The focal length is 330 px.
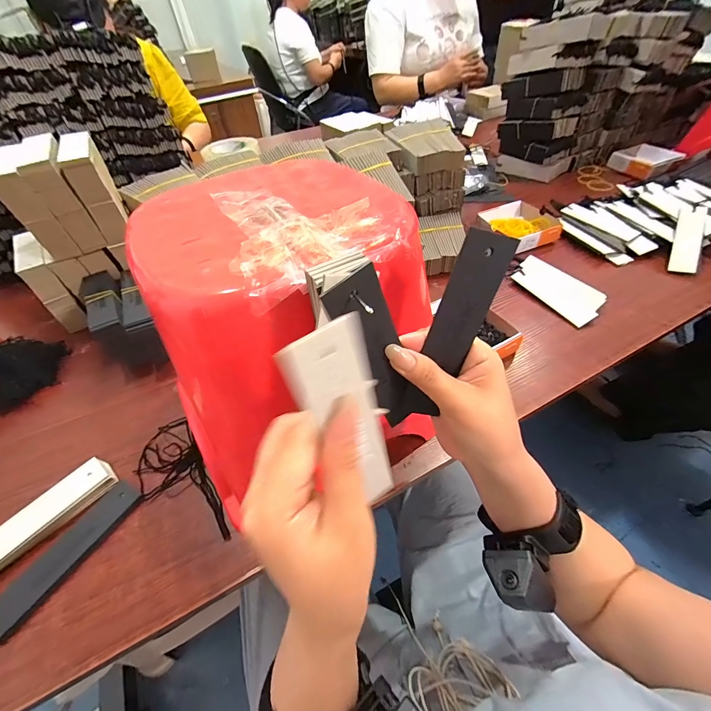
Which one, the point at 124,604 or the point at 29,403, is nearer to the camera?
the point at 124,604

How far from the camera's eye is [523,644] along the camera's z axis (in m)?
0.336

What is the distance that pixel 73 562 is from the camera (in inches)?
11.18

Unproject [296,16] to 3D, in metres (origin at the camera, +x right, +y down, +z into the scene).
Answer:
(-0.327, -1.888, 1.836)

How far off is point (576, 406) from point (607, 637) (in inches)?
39.59

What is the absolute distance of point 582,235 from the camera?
22.69 inches

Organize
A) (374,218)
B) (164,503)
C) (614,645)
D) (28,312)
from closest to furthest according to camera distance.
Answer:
(374,218)
(614,645)
(164,503)
(28,312)

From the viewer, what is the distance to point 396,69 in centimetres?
134.8

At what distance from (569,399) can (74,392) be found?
1.290 metres

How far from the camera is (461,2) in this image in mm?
1346

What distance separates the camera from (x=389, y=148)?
56.2 cm

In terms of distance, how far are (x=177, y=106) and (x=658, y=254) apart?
5.077ft

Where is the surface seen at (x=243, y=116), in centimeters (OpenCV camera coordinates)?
(-57.4, -122.2, 168.5)

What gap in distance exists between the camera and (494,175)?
2.650 feet

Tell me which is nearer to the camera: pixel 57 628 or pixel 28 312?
pixel 57 628

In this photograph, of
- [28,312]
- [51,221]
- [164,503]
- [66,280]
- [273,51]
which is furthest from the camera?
[273,51]

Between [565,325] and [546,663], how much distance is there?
0.377 metres

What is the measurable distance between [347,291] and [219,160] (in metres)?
0.539

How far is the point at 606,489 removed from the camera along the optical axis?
97.8 cm

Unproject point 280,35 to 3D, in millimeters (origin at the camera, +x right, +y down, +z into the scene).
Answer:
(-428, -1828, 1883)

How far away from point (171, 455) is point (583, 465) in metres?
1.130

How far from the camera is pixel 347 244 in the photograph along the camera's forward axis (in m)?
0.202

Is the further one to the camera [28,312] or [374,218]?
[28,312]
